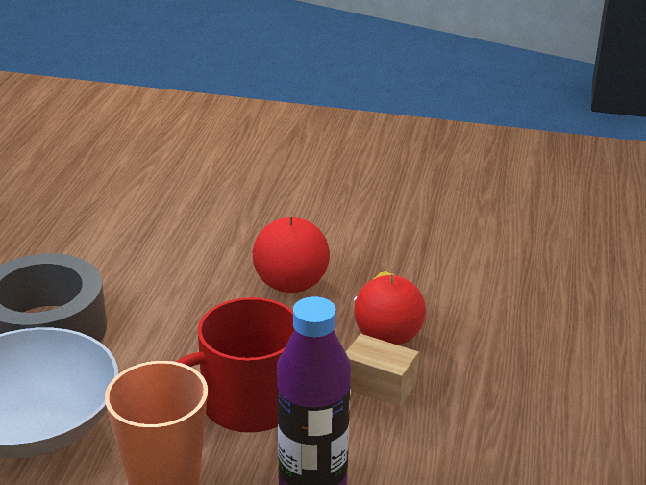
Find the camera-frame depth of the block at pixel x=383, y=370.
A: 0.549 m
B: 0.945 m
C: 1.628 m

B

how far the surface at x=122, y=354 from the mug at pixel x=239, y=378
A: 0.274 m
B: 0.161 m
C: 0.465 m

B

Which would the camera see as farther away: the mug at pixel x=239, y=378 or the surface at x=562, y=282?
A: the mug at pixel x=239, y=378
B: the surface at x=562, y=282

B

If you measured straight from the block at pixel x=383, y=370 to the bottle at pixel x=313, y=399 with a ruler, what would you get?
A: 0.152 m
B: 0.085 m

A

